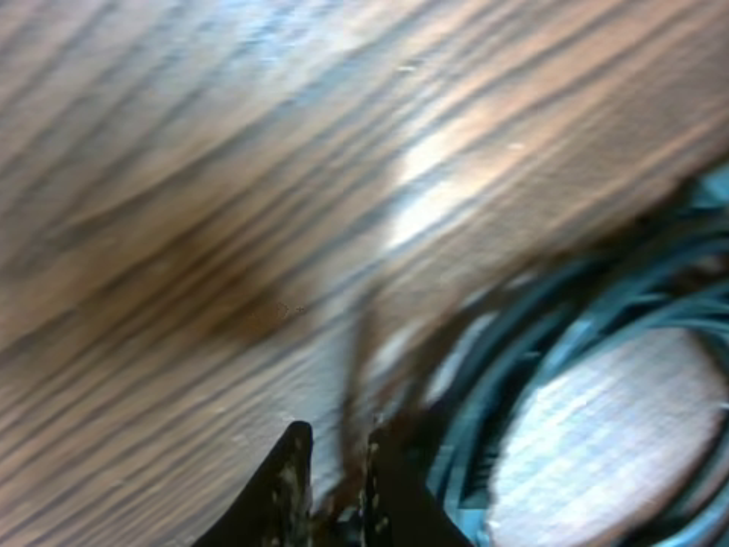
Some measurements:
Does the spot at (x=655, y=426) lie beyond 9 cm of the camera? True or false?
True
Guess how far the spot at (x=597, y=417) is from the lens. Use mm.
140 mm
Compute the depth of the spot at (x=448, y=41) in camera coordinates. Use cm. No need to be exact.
11 cm
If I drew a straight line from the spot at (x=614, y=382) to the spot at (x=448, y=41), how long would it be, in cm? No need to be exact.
10 cm
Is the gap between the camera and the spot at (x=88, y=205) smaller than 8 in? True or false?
True
